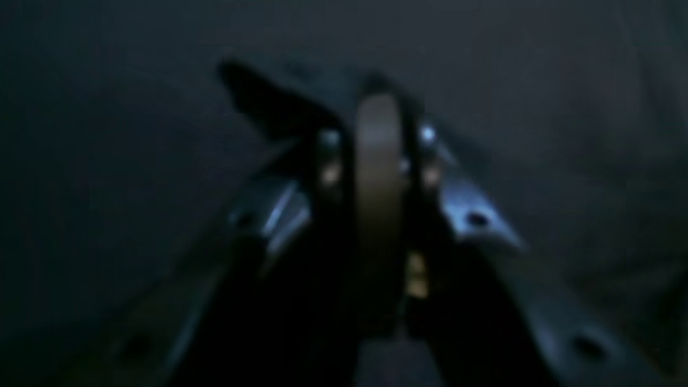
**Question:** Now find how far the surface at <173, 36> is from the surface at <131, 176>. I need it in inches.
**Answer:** 2.8 inches

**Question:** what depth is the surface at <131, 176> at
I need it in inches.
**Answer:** 9.9 inches

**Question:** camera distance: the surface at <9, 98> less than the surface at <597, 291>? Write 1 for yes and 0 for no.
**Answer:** 1

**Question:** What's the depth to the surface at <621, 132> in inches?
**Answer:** 16.1 inches

